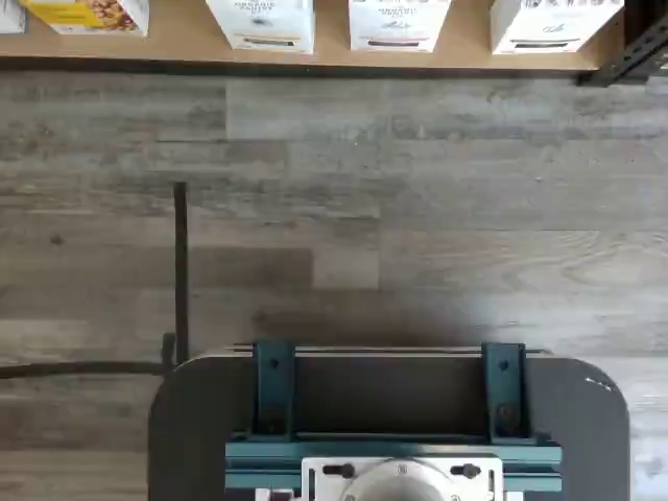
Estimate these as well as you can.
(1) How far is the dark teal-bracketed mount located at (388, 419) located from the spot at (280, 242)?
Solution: I get 0.415 m.
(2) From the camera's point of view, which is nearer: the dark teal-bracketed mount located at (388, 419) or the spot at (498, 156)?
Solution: The dark teal-bracketed mount located at (388, 419), by the look of it.
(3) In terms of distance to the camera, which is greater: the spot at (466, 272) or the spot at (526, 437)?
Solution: The spot at (466, 272) is further away.
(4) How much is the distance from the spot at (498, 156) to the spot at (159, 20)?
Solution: 0.548 m
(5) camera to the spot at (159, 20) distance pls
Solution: It's about 0.925 m away.
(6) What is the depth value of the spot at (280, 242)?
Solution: 0.991 m, roughly.
